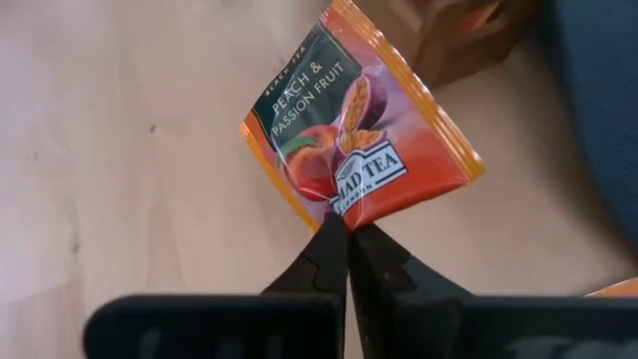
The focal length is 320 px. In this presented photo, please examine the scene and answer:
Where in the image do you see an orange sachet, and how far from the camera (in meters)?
(361, 150), 0.099 meters

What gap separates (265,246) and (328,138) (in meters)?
0.079

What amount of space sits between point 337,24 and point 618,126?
178 mm

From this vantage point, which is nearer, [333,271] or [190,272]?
[333,271]

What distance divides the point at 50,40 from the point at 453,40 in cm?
27.4

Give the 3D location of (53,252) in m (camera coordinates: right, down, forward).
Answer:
(-0.137, 0.038, 0.165)

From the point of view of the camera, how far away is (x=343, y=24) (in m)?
0.109

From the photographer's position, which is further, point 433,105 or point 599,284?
point 599,284

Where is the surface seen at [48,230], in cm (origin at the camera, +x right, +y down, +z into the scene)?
(-14.4, 2.8, 17.0)

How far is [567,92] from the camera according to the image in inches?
7.53

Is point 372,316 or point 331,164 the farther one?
point 331,164

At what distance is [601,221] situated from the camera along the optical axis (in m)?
0.162

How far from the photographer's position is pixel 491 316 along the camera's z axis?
3.4 cm

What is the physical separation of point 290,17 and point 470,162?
0.193 m

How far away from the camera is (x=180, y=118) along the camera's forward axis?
0.650 ft

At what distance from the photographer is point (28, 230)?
0.171 metres

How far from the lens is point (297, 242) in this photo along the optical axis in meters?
0.163

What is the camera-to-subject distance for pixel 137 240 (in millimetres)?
166
